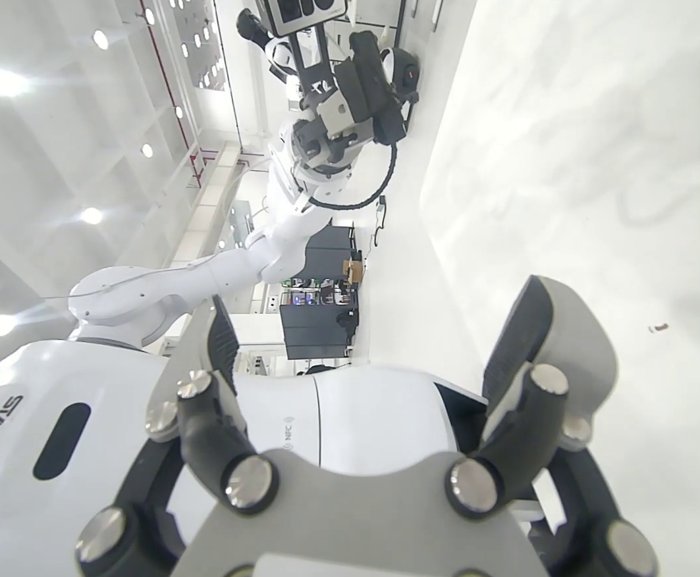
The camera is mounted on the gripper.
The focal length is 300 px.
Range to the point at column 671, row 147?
Roughly 174 mm.
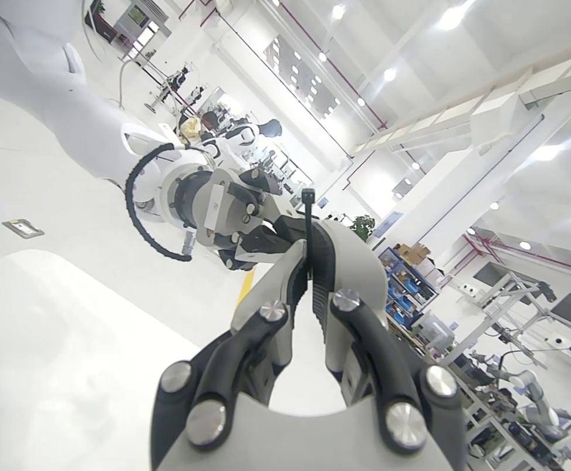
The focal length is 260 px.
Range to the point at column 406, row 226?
Roughly 5510 mm.
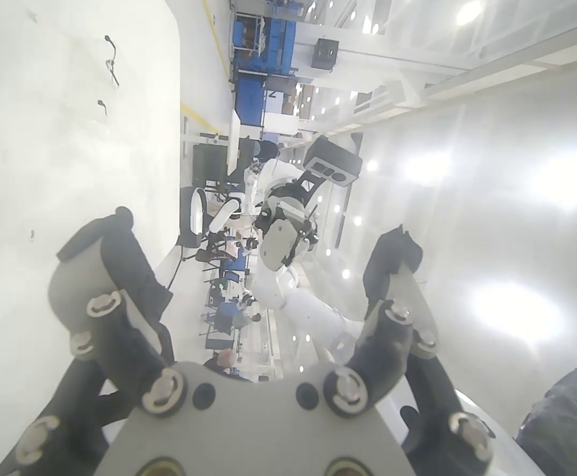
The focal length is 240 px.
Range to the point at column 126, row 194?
Roughly 391 mm.
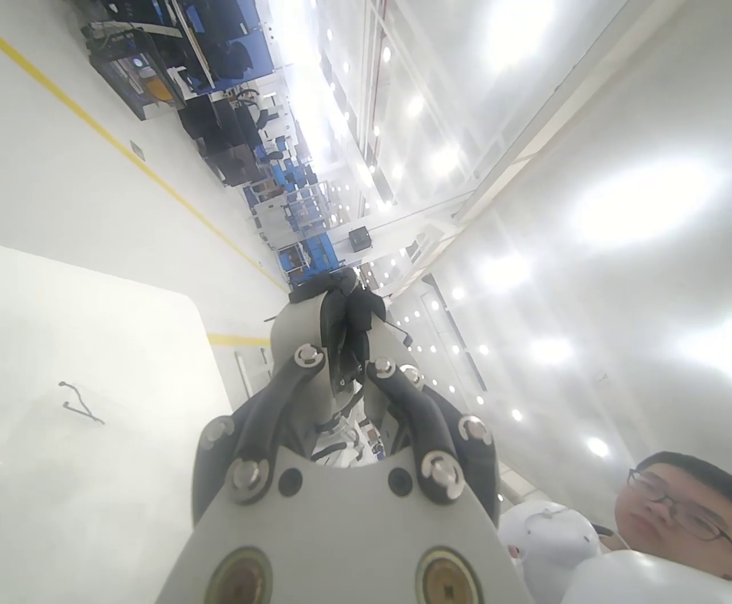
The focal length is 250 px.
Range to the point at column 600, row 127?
Roughly 4198 mm.
